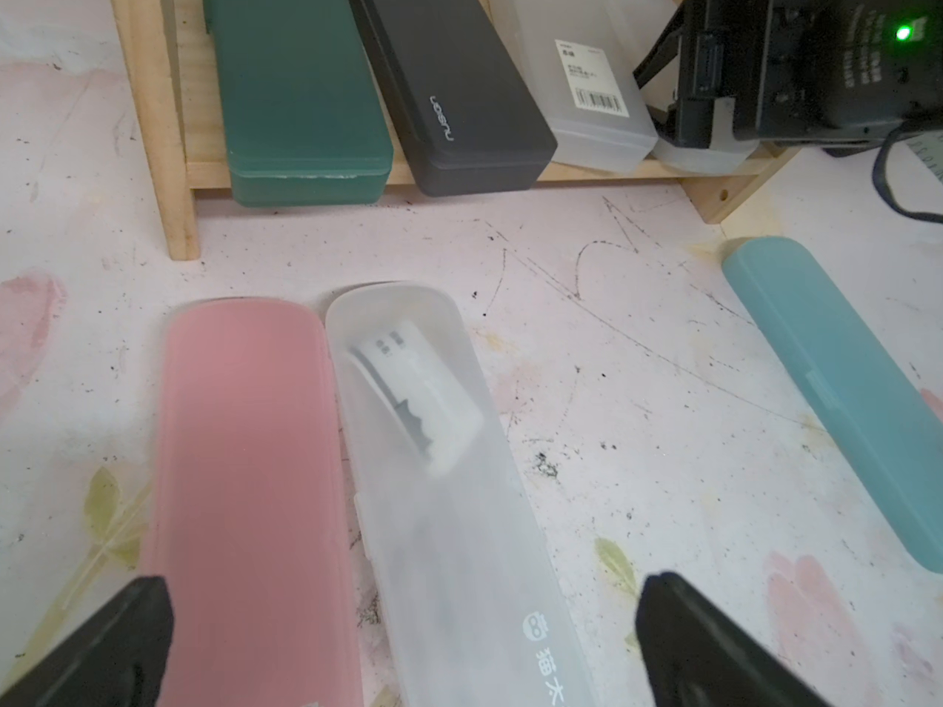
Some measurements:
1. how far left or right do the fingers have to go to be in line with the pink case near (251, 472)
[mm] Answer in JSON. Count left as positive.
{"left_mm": 65}
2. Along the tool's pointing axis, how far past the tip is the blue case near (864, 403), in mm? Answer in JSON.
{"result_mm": 196}
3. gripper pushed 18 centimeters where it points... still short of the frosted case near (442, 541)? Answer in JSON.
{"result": false}
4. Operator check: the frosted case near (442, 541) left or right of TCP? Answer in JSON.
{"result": "right"}
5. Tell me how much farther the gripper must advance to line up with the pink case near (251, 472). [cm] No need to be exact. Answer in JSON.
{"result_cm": 10}
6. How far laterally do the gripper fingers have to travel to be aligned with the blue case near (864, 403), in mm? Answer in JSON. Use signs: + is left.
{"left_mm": -290}
